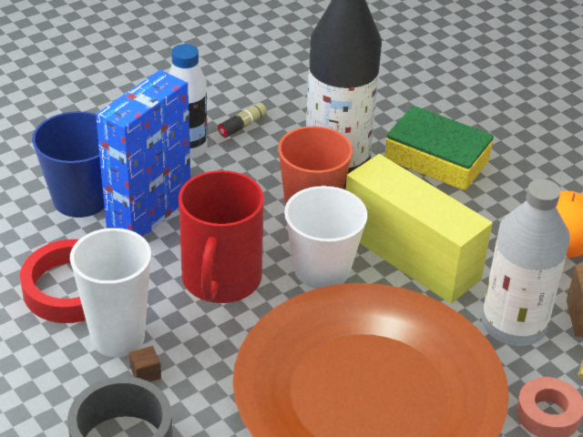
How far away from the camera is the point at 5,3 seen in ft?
5.49

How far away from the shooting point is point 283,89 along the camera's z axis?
1544mm

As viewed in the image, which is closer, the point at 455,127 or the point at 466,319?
the point at 466,319

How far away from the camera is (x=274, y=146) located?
1458 mm

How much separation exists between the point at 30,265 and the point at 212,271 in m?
0.19

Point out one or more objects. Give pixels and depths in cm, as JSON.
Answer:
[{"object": "cup", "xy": [114, 299], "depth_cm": 113.5}, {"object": "cube", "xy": [145, 364], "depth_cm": 116.3}]

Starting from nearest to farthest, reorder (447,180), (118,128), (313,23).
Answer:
(118,128), (447,180), (313,23)

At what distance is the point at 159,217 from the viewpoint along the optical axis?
134.1cm

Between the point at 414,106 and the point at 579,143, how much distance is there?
0.680ft

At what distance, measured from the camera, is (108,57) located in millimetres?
1583

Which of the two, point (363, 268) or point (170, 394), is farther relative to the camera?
point (363, 268)

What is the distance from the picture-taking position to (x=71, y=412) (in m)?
1.09

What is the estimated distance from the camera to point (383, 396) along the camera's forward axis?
46.05 inches

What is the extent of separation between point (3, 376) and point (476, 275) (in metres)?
0.49

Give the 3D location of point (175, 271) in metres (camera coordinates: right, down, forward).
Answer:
(-0.123, 0.056, 1.293)

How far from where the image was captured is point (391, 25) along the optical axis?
1.66 metres

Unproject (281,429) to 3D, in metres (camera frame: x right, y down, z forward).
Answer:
(-0.010, 0.194, 1.126)

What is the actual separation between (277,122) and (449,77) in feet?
0.80
